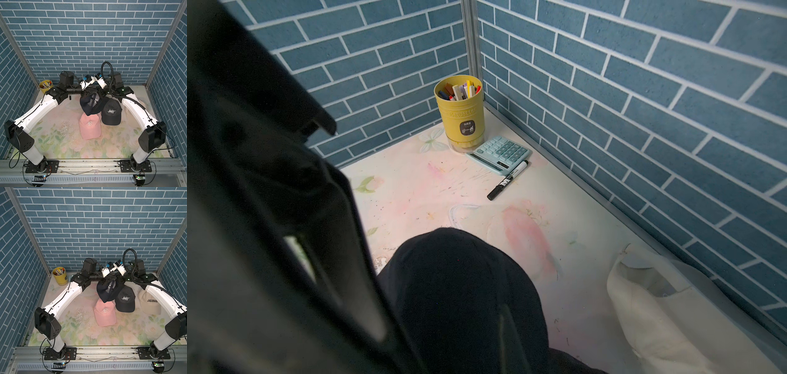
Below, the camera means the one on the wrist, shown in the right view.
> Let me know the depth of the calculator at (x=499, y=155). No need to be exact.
57 centimeters
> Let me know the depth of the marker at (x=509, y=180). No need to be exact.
53 centimeters
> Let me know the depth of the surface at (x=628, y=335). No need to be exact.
31 centimeters
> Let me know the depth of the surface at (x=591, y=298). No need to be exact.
38 centimeters
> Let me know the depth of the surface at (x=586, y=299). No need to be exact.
38 centimeters
